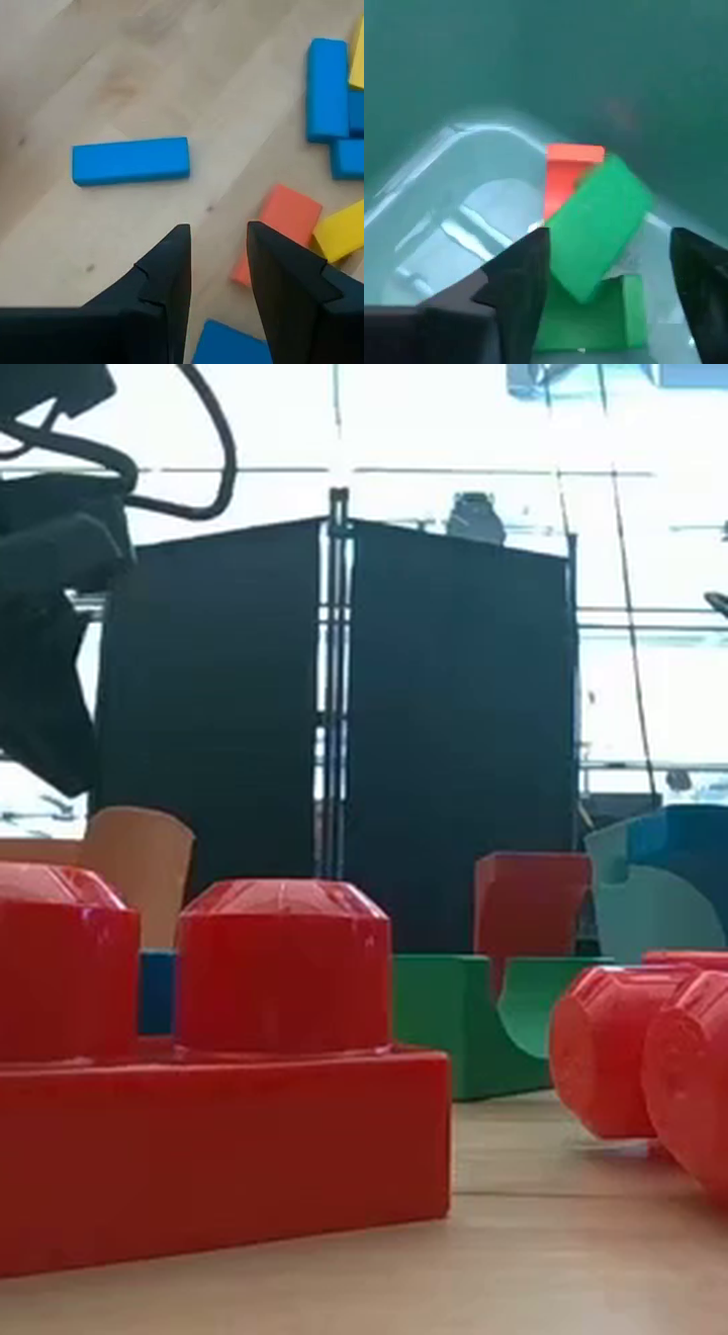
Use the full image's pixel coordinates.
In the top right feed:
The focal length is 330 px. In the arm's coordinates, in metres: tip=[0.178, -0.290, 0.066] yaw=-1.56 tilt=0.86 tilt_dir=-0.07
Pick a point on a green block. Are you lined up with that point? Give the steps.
Green block: pixel (597, 227)
Spot straight below the gripper: (603, 253)
Gap right in the image: about -0.002 m
Gap up in the image: about 0.009 m
Image right, in the arm's axes = (cos(yaw), sin(yaw)) = (cos(-1.56), sin(-1.56)) = (0.011, -1.000)
Image up, in the arm's axes = (-sin(yaw), cos(yaw)) = (1.000, 0.011)
Move = gap right * image right + gap up * image up = -0.002 * (0.011, -1.000) + 0.009 * (1.000, 0.011) = (0.009, 0.002) m
Target = tip + move = (0.178, -0.290) + (0.009, 0.002) = (0.187, -0.288) m
Length of the move = sqrt(0.009^2 + 0.002^2) = 0.009 m
Lined up (within 0.02 m)? 0.009 < 0.02, so yes
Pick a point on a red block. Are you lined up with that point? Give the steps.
Red block: pixel (572, 177)
Spot straight below the gripper: (603, 253)
Gap right in the image: about -0.012 m
Gap up in the image: about 0.038 m
Image right, in the arm's axes = (cos(yaw), sin(yaw)) = (cos(-1.56), sin(-1.56)) = (0.011, -1.000)
Image up, in the arm's axes = (-sin(yaw), cos(yaw)) = (1.000, 0.011)
Move = gap right * image right + gap up * image up = -0.012 * (0.011, -1.000) + 0.038 * (1.000, 0.011) = (0.038, 0.012) m
Target = tip + move = (0.178, -0.290) + (0.038, 0.012) = (0.216, -0.278) m
Length of the move = sqrt(0.038^2 + 0.012^2) = 0.040 m
Lined up (within 0.02 m)? 0.040 >= 0.02, so no
